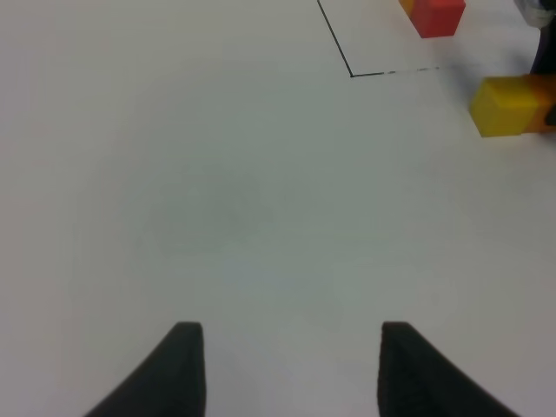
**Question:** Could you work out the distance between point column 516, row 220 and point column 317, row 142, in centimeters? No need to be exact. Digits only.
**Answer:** 18

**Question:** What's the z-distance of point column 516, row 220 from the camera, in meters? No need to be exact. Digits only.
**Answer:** 0.44

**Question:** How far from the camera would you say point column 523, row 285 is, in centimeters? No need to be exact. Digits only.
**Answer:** 40

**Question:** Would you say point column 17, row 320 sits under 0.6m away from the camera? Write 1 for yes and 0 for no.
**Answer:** 1

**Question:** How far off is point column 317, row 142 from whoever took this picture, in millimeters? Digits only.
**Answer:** 478

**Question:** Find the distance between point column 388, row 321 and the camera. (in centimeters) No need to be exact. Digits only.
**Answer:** 37

